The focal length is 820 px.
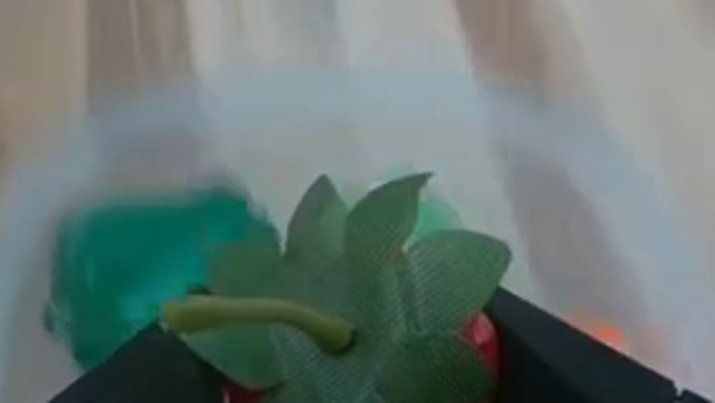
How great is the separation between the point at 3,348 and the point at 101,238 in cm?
5.6

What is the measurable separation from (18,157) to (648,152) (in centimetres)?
20.3

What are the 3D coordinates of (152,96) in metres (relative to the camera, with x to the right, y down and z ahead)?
(-0.067, -0.034, 0.260)

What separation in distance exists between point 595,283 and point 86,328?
0.491 feet

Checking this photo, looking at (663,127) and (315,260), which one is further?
(663,127)

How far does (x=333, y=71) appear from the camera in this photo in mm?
277

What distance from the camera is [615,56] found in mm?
301

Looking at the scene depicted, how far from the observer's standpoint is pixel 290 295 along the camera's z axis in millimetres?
92

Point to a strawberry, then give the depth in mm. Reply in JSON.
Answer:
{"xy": [358, 379], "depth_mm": 86}

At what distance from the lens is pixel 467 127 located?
275mm

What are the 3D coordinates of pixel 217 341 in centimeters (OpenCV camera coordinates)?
(-1.5, 1.5, 8.6)

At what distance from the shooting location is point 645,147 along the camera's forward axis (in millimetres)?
283

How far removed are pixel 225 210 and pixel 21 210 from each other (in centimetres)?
7.6

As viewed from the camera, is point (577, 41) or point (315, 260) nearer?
point (315, 260)

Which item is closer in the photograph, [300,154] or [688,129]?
[300,154]

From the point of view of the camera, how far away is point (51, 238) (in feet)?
0.75

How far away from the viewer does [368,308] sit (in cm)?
8.9

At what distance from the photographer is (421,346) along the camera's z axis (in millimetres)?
87
